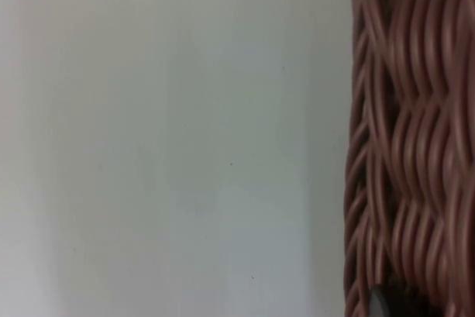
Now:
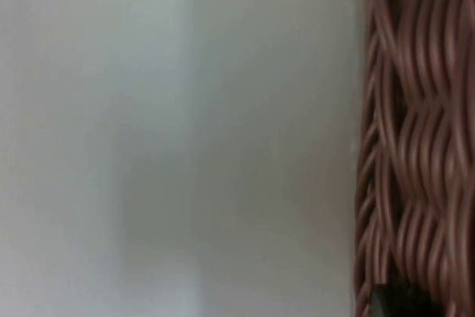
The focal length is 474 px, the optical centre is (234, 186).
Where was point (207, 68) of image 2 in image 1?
out of view
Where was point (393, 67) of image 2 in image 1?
moved
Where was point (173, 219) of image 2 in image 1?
[88, 71]
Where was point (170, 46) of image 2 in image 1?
out of view
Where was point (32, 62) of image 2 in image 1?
out of view
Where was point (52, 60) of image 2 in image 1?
out of view
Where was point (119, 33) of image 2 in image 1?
out of view
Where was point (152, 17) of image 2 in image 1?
out of view
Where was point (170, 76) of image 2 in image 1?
out of view
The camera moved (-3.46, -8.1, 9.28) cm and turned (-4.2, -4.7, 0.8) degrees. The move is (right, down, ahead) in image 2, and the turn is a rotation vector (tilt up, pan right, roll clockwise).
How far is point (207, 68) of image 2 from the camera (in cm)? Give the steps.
Same point in image 1: out of view, so can't triangulate
Depth ≈ 13.5 cm
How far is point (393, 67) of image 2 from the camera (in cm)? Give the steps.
Same point in image 1: it moved, so can't triangulate
Depth ≈ 12.6 cm
